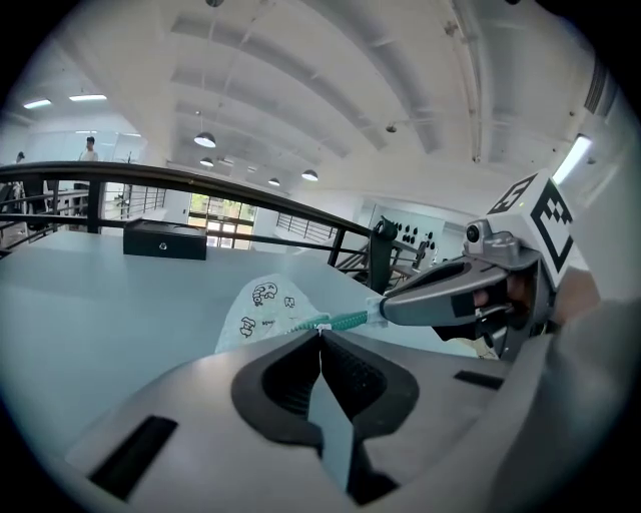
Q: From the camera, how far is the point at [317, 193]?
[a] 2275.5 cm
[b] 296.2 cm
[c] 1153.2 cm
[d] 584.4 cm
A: [d]
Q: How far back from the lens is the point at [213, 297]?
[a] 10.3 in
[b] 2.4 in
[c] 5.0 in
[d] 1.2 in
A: [a]
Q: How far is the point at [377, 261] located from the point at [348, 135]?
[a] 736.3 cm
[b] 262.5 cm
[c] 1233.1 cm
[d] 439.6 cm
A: [d]
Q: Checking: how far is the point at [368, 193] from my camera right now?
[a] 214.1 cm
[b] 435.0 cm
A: [b]
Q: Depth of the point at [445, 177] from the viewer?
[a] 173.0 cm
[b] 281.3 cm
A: [b]
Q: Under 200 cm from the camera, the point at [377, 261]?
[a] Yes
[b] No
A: [a]
